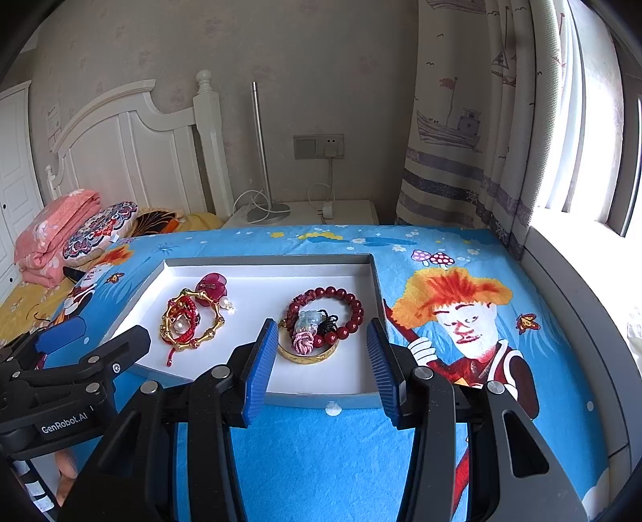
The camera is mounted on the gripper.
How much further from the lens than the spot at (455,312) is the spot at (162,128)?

Taking the spot at (455,312) as the reference, the spot at (162,128) is farther away by 46.8 centimeters.

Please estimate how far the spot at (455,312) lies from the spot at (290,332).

The estimated distance from the spot at (290,332) to the spot at (455,312) is 17.7 centimeters.

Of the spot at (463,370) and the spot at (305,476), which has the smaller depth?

Comparing the spot at (463,370) with the spot at (305,476), the nearer to the camera is the spot at (305,476).

